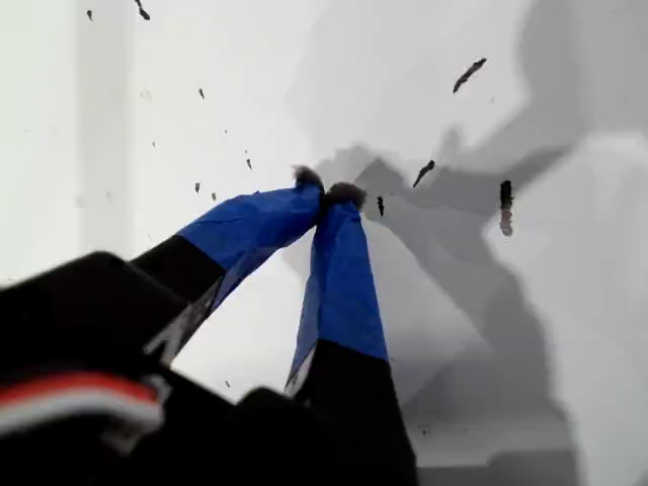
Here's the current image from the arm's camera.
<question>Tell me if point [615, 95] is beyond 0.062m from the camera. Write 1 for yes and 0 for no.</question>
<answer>1</answer>
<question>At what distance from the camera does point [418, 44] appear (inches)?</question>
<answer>Somewhere near 6.1in.</answer>
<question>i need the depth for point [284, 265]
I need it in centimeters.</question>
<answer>The depth is 20.4cm.</answer>
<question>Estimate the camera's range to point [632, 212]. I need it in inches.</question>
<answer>About 5.5in.</answer>
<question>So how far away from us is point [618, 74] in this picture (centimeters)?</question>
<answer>About 13.1cm.</answer>
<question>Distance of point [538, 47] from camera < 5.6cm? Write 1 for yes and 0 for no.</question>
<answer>0</answer>
